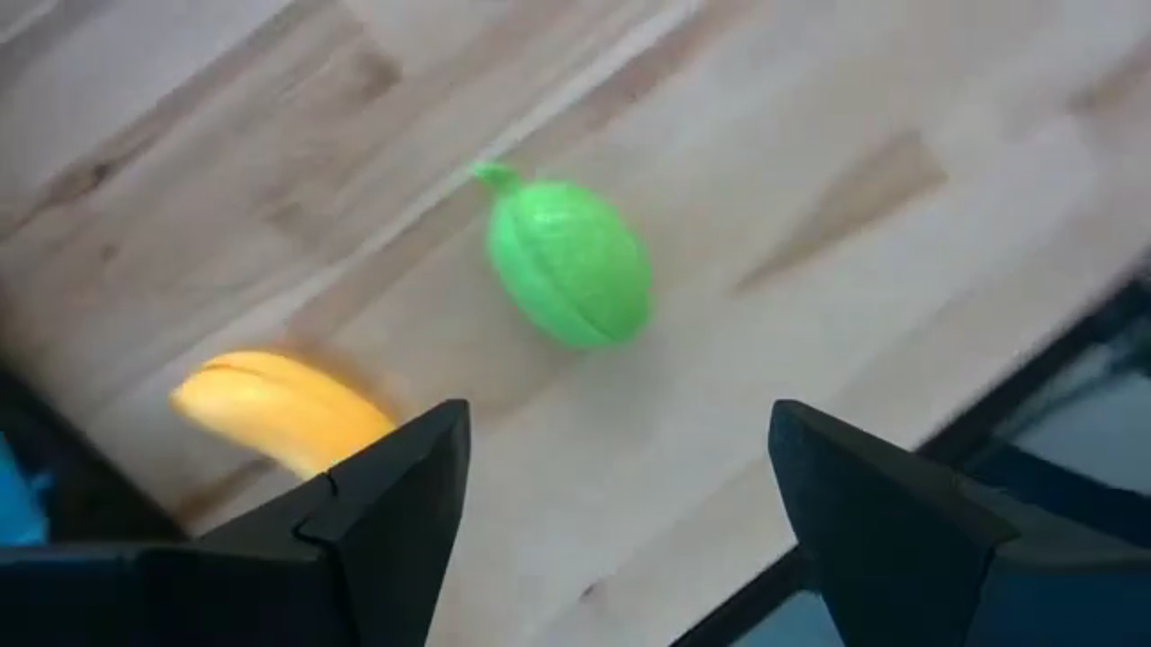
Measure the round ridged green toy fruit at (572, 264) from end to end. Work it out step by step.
True size ≈ 8.6 cm
Edges: (498, 165), (627, 338)
Size in pixels = √((627 − 498)² + (338 − 165)²) = 216 px
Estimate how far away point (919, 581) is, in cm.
7.0
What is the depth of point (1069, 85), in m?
0.269
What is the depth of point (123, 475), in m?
0.225
